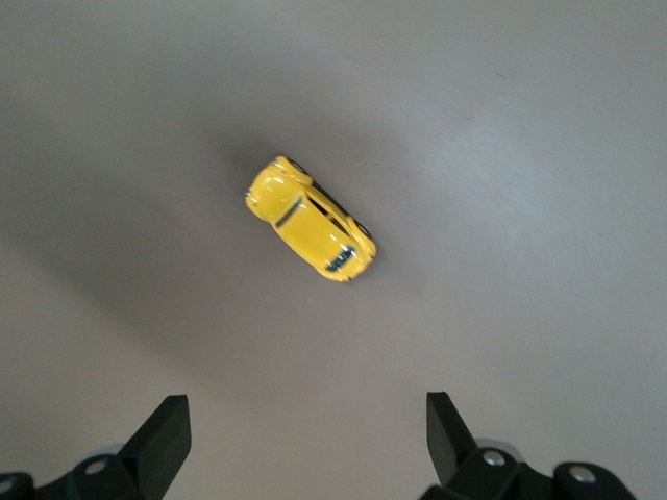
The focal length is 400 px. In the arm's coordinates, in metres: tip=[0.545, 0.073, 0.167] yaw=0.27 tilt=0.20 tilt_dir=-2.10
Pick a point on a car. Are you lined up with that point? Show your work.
Car: pixel (283, 197)
Going straight down, the gripper lands at: (347, 280)
Error right in the picture ≈ -0.043 m
Error up in the picture ≈ 0.065 m
Picture right, in the arm's axes = (cos(yaw), sin(yaw)) = (cos(0.27), sin(0.27)) = (0.964, 0.267)
Picture up, in the arm's axes = (-sin(yaw), cos(yaw)) = (-0.267, 0.964)
Move = error right × picture right + error up × picture up = -0.043 × (0.964, 0.267) + 0.065 × (-0.267, 0.964) = (-0.059, 0.051) m
New position = tip + move = (0.545, 0.073) + (-0.059, 0.051) = (0.486, 0.124) m
Distance to move = √((-0.059)² + 0.051²) = 0.078 m
Lined up (within 0.02 m)? 0.078 ≥ 0.02, so no
